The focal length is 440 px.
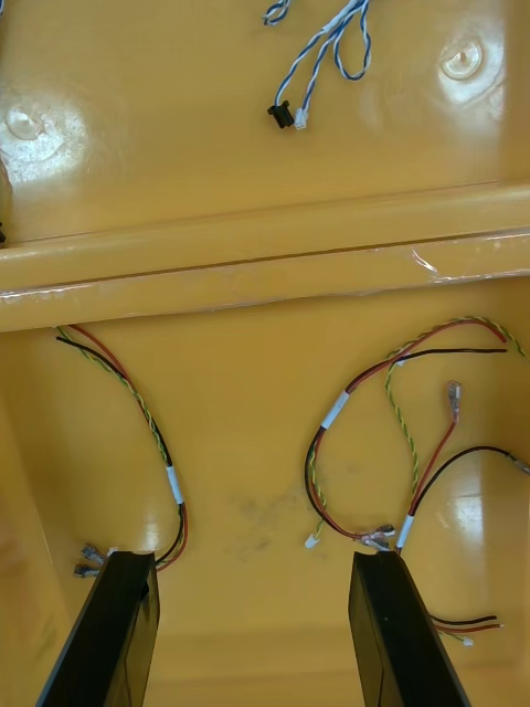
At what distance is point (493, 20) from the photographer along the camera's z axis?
0.192m

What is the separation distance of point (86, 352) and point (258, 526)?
5.74 inches

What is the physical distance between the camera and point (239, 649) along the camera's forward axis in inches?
11.64

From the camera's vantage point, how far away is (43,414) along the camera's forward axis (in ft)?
0.824

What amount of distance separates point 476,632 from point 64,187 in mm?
371

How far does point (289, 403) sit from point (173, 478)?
0.082 metres

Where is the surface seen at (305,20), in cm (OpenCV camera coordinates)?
(2.2, -15.0, 19.3)

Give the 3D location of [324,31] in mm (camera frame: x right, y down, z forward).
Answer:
(31, -145, 194)

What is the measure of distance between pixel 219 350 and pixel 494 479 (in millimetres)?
180

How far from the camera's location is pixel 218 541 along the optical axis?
272 millimetres

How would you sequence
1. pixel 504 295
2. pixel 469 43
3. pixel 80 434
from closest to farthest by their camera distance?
1. pixel 469 43
2. pixel 504 295
3. pixel 80 434

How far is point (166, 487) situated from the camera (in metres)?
0.262

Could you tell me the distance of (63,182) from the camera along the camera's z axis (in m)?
0.216

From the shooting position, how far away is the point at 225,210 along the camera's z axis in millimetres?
217

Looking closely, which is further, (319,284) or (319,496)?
(319,496)

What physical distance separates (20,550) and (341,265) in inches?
9.76

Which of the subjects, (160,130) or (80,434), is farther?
(80,434)

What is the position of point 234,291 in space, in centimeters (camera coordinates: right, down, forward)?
(-0.8, -2.3, 16.5)

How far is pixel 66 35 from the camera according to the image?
19.8 cm

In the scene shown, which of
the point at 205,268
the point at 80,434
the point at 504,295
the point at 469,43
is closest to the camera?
the point at 205,268

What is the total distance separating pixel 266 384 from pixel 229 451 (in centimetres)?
4.6

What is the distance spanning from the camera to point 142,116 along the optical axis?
206 millimetres

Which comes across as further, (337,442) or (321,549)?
(321,549)
